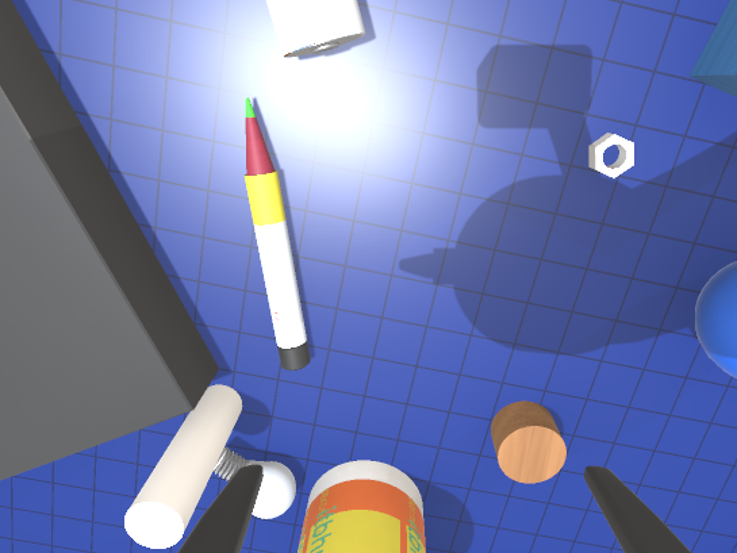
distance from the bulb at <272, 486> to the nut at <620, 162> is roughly 222 millimetres
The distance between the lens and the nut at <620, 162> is 235 millimetres.
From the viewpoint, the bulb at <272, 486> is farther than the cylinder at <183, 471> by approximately 52 millimetres.
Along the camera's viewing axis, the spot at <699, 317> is 235 millimetres out.
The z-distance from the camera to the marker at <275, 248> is 245 millimetres.
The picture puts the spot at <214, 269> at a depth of 265 millimetres.
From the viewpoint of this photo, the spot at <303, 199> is 252 millimetres away.
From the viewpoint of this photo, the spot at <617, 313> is 263 millimetres away.
